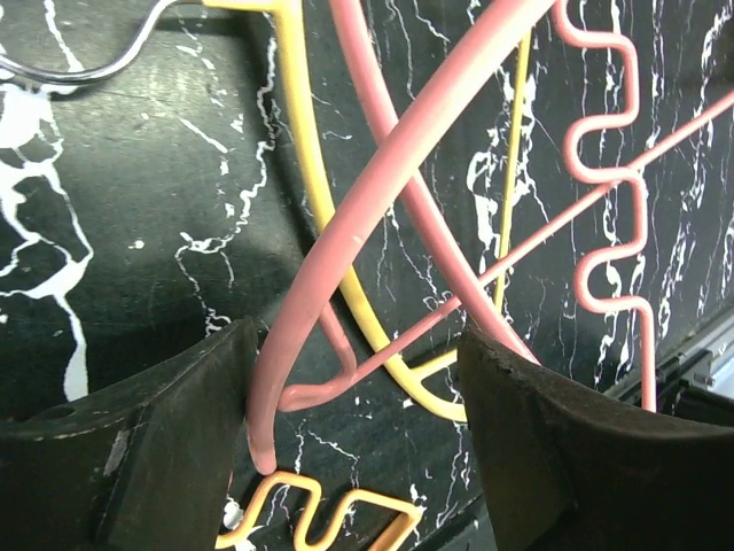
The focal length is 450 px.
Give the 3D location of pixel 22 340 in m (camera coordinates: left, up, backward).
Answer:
(0.098, -0.018, -0.129)

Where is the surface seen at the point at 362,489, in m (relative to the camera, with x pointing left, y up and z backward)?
(-0.002, -0.105, -0.223)

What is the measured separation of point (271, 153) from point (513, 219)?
0.151 meters

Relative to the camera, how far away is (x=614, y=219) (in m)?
0.324

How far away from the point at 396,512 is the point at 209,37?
0.784 feet

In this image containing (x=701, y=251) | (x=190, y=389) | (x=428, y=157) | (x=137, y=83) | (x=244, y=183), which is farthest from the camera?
(x=701, y=251)

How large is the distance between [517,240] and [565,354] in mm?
113

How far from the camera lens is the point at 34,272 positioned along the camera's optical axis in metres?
0.128

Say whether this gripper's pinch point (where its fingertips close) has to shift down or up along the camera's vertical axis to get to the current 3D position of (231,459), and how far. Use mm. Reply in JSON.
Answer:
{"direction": "down", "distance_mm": 31}

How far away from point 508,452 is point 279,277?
0.354ft

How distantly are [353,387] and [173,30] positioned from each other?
0.155m

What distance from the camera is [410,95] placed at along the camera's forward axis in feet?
0.637

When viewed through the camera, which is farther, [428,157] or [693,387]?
[693,387]

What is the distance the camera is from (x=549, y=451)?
0.243 feet

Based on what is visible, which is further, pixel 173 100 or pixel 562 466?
pixel 173 100

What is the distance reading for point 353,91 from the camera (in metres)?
0.177

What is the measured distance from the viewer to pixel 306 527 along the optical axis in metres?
0.199

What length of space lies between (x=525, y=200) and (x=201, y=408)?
0.217m

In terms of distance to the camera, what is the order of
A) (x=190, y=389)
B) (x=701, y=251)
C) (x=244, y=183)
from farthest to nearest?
(x=701, y=251)
(x=244, y=183)
(x=190, y=389)

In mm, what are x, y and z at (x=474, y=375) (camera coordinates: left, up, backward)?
(-32, -27, -123)

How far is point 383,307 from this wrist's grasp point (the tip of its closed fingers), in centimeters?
6.2

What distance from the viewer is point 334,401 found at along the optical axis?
0.666 feet

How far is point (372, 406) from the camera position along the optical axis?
217 mm

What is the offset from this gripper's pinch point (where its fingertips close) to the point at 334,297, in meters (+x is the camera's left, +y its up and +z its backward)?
(0.009, 0.011, -0.042)

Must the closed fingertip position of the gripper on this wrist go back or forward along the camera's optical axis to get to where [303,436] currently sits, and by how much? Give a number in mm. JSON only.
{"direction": "forward", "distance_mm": 47}

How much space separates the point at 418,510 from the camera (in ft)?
0.832
